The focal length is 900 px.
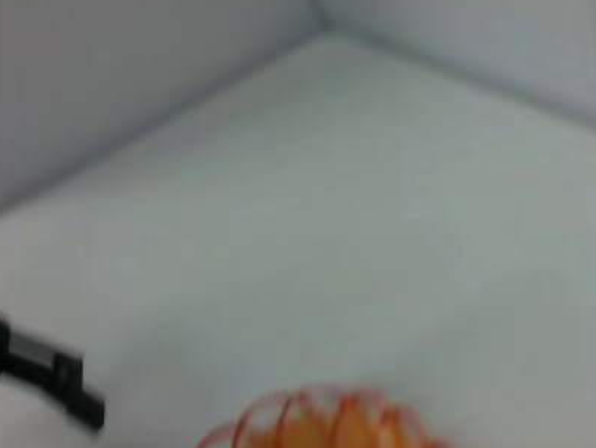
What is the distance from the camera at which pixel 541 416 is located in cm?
43.0

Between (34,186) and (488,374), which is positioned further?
(34,186)

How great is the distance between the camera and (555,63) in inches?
24.75

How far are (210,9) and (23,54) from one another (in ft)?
0.582

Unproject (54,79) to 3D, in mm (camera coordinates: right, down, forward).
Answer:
(-221, -130, 841)

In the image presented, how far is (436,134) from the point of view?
674 mm

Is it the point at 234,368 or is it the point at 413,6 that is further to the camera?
the point at 413,6

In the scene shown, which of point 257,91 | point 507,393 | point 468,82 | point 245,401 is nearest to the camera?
point 507,393

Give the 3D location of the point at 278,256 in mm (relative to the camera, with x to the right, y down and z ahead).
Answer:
(-13, 23, 621)

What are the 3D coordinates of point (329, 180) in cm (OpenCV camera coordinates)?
(2.4, -3.2, 67.8)

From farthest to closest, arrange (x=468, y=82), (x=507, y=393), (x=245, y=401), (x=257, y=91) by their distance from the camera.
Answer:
(x=257, y=91) > (x=468, y=82) > (x=245, y=401) > (x=507, y=393)

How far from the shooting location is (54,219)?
0.795 meters

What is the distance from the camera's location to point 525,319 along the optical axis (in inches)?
19.12

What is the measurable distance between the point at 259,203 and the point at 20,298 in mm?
199

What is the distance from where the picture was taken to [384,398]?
1.565 ft

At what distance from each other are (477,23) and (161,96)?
0.337 meters

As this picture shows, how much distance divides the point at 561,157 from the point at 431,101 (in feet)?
0.492

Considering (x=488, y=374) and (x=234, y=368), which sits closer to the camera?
(x=488, y=374)

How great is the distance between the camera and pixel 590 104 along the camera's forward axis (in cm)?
61.8

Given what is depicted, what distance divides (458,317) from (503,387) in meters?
0.063

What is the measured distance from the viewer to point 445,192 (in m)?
0.610

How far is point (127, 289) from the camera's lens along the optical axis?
0.659 m

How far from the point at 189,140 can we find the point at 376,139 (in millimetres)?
201
